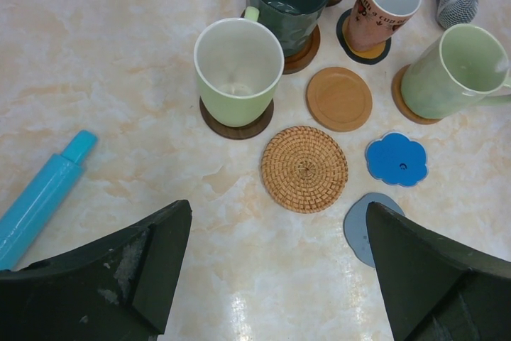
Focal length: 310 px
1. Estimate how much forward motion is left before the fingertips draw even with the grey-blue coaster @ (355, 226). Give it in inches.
Around 4.2 inches.
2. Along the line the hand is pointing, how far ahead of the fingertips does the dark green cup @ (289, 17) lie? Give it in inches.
Around 9.5 inches.
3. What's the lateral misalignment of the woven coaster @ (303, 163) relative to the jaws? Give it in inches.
Right by 1.3 inches.
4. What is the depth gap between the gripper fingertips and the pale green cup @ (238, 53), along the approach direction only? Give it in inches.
Around 8.6 inches.
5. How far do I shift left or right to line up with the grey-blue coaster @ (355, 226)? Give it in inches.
Right by 3.8 inches.
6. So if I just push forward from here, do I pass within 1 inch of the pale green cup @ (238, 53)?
No.
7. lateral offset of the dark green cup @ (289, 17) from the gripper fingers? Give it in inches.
Right by 0.5 inches.
